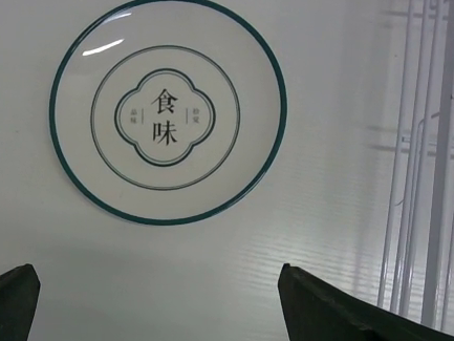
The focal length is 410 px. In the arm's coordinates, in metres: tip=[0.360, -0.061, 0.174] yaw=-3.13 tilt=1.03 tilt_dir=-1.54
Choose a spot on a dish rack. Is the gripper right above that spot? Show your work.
Dish rack: pixel (445, 248)
Spot straight below the gripper: (175, 283)
Gap right in the image ~ 0.200 m
Gap up in the image ~ 0.023 m
Image right, in the arm's axes = (cos(yaw), sin(yaw)) = (cos(-3.13), sin(-3.13)) = (-1.000, -0.012)
Image up, in the arm's axes = (-sin(yaw), cos(yaw)) = (0.012, -1.000)
Move = gap right * image right + gap up * image up = 0.200 * (-1.000, -0.012) + 0.023 * (0.012, -1.000) = (-0.200, -0.025) m
Goal = tip + move = (0.360, -0.061) + (-0.200, -0.025) = (0.160, -0.086) m
Distance to move = sqrt((-0.200)**2 + (-0.025)**2) = 0.202 m
Lined up (within 0.02 m)? 0.202 >= 0.02, so no
